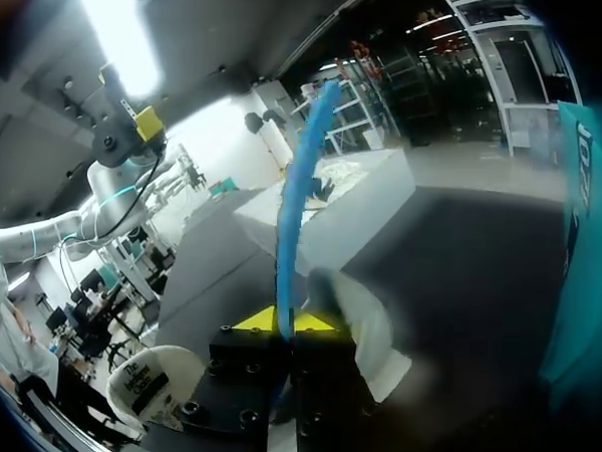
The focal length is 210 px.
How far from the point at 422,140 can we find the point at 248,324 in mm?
3980

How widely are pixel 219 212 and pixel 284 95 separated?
4400 mm

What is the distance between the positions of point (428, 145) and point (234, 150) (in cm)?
383.4

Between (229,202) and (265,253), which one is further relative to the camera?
(229,202)

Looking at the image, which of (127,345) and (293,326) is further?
(127,345)

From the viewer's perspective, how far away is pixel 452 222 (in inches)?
10.47

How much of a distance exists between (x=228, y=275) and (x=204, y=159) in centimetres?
426.7

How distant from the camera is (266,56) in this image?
352.2 centimetres

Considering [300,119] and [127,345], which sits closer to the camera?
[127,345]

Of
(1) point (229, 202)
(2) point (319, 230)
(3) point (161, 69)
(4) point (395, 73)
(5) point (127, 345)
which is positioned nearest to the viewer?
(2) point (319, 230)

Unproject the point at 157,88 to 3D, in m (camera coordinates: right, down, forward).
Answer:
(-2.731, -2.709, 2.760)

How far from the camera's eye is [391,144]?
2948mm

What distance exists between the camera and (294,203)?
89 mm

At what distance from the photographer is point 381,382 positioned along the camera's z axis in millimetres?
137

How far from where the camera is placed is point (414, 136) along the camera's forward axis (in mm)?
3314

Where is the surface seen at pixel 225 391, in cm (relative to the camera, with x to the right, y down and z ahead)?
(-2.5, 5.7, 5.3)

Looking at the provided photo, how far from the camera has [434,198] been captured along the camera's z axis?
0.34 metres

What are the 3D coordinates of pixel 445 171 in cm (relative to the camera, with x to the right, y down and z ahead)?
(161.1, -60.3, 188.8)

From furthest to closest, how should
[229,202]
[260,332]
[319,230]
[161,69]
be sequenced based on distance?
1. [161,69]
2. [229,202]
3. [319,230]
4. [260,332]

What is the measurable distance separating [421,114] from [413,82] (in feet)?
2.46

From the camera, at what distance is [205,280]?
53.7 cm

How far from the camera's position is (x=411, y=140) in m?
3.00

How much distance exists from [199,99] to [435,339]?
16.883 feet
